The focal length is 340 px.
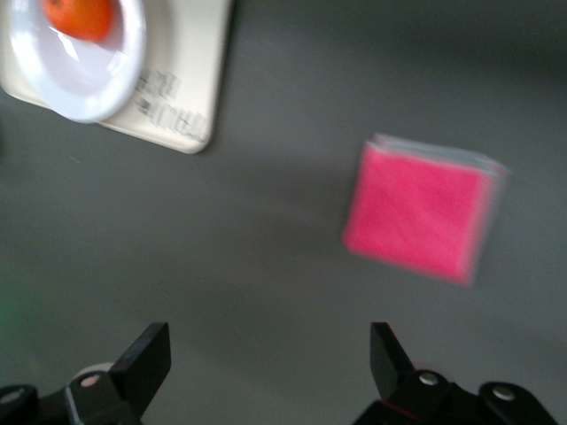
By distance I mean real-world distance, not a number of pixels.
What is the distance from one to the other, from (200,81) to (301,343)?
0.348 meters

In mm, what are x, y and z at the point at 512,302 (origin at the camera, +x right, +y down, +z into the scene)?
(226, 88, 339)

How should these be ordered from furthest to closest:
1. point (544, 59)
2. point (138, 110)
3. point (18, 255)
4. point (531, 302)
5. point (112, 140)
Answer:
point (18, 255) > point (112, 140) > point (138, 110) > point (531, 302) > point (544, 59)

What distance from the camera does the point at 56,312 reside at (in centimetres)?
61.0

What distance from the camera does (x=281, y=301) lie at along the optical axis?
0.436 metres

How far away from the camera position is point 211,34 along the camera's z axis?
393 mm

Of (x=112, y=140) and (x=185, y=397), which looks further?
(x=185, y=397)

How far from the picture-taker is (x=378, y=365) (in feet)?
0.437

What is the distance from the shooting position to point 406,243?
34.4cm

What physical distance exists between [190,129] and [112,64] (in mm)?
148

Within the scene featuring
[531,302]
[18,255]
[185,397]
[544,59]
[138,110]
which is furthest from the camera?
[18,255]

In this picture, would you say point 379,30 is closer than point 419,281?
Yes

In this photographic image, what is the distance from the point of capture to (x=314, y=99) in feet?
1.203

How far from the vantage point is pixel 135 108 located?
0.452 meters

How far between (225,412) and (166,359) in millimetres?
437

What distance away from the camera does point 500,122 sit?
310 mm

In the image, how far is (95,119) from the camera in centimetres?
46.6

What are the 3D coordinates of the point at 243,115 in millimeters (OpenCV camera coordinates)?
(-50, -115, 401)

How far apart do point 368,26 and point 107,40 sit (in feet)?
1.099

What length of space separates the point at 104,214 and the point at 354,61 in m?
0.417

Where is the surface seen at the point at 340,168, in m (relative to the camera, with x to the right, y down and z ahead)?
(0.059, -0.049, 0.372)

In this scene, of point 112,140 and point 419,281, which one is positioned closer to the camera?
point 419,281

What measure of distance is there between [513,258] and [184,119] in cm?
39.5
